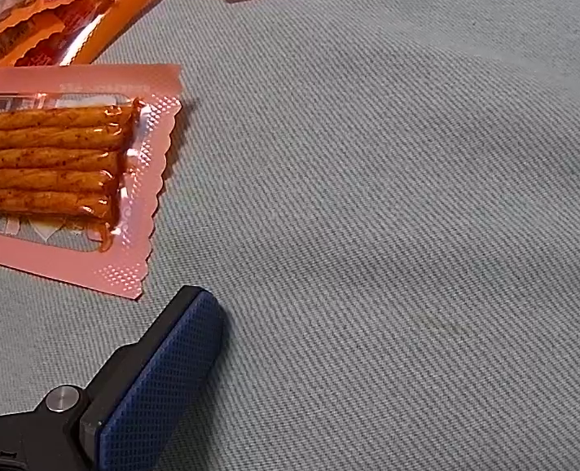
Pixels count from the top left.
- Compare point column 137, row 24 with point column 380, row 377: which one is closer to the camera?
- Point column 380, row 377.
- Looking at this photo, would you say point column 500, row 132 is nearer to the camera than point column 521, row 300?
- No.
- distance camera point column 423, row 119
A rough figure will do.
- Approximately 14 cm.
